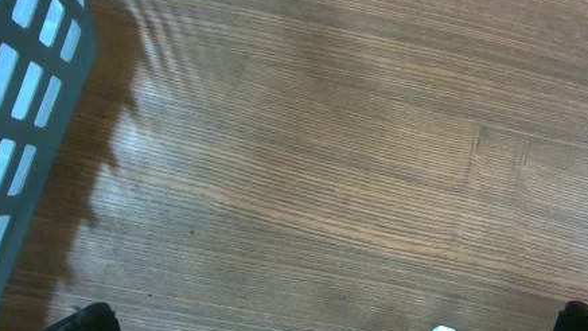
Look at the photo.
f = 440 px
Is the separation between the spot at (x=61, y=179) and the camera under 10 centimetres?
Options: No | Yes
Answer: No
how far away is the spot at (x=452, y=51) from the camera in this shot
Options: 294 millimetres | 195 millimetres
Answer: 294 millimetres
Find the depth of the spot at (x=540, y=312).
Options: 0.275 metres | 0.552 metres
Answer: 0.275 metres
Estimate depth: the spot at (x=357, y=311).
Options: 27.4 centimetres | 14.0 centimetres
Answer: 27.4 centimetres
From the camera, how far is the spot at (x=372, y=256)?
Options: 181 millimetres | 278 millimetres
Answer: 278 millimetres
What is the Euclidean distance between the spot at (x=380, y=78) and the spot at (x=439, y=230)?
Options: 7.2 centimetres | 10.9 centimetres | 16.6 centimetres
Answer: 10.9 centimetres
